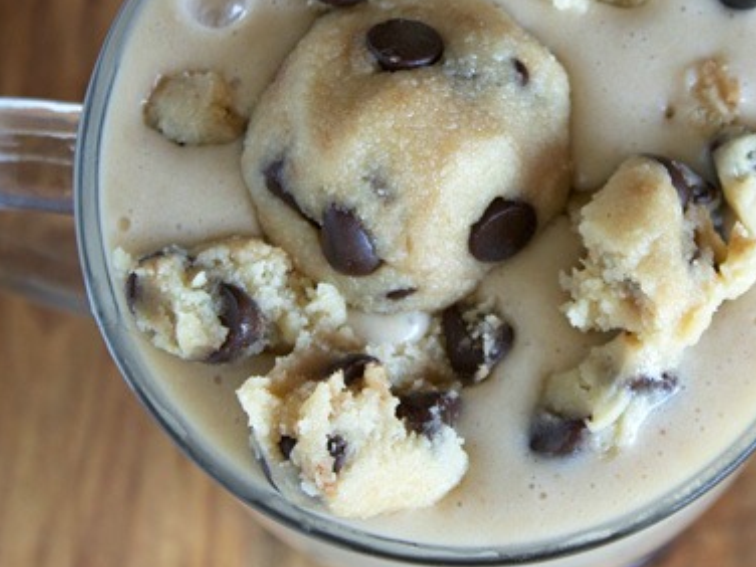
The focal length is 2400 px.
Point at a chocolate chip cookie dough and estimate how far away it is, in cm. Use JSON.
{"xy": [411, 145], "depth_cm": 25.5}
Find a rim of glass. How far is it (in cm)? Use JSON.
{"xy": [262, 489], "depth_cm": 26.2}
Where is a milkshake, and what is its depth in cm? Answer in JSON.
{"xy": [606, 127], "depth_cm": 26.6}
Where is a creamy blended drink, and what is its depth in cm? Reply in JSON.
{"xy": [473, 198], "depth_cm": 25.7}
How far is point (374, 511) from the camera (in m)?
0.255
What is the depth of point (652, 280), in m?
0.251
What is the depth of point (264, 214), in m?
0.262
